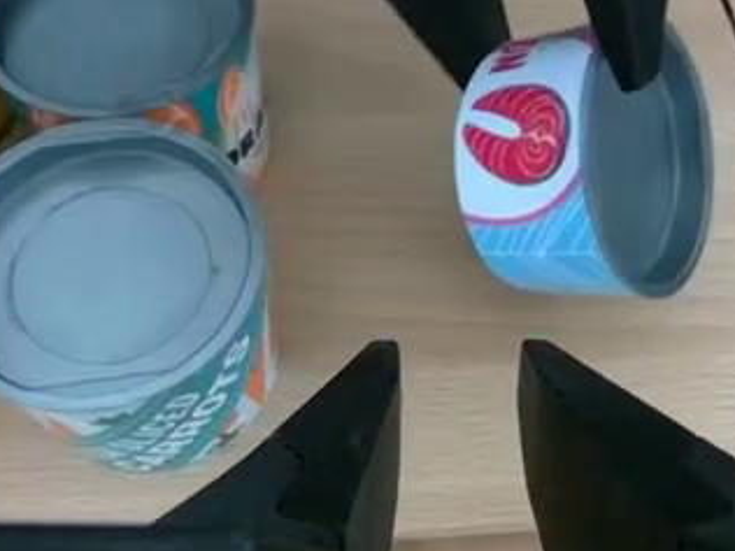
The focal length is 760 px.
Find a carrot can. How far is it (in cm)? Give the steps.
Position in the image: (103, 303)
Endpoints: (36, 417), (204, 141)
Apparent size = √((204 − 36)² + (417 − 141)²) = 323 px
Physical size ≈ 6.4 cm
Depth = focal length × physical size ÷ apparent size = 760 × 6.4 ÷ 323 = 15.1 cm
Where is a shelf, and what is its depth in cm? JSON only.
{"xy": [450, 417], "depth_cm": 19.6}
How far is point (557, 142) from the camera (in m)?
0.149
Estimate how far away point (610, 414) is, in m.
0.080
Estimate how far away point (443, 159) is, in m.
0.233
